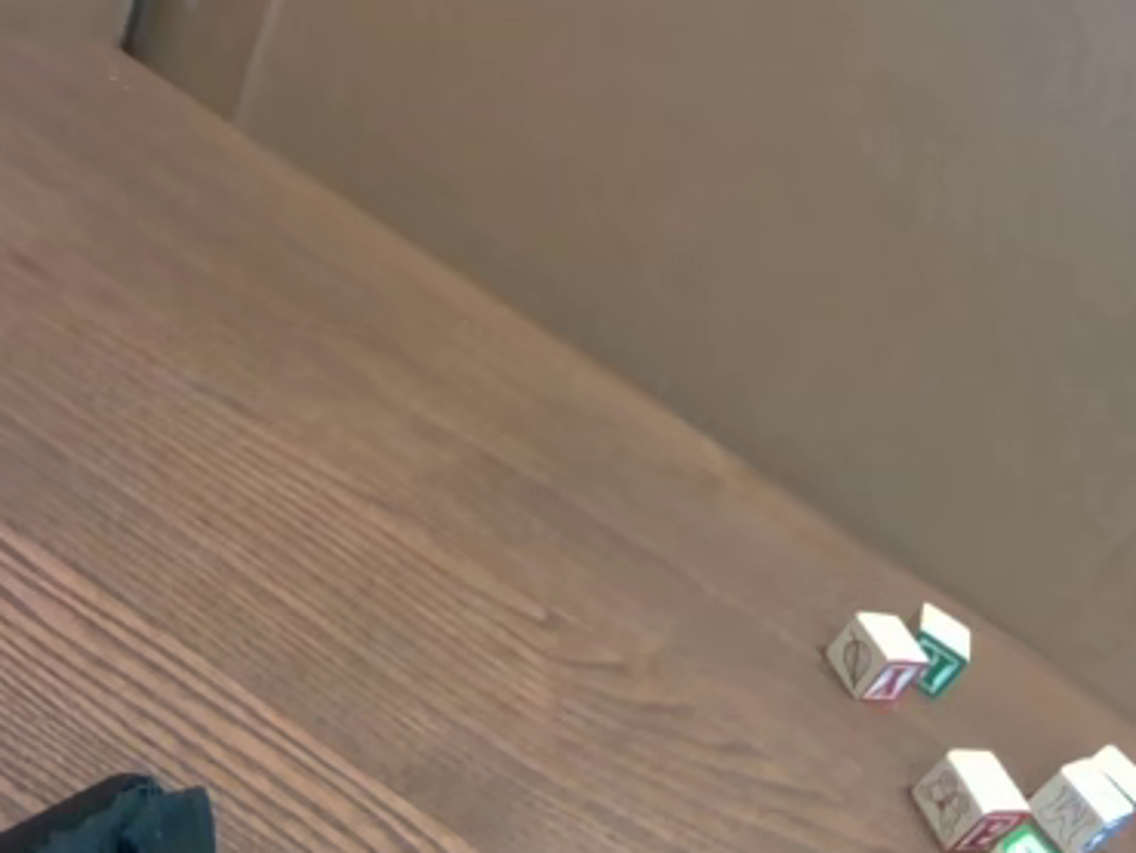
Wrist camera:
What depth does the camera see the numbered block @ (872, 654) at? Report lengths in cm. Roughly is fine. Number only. 47
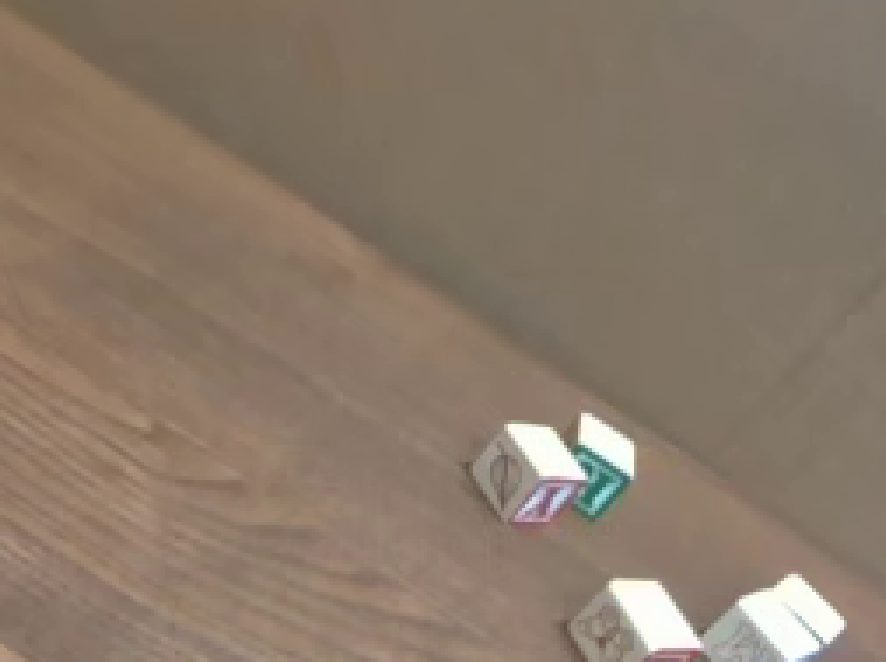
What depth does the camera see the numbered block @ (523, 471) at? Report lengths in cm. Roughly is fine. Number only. 47
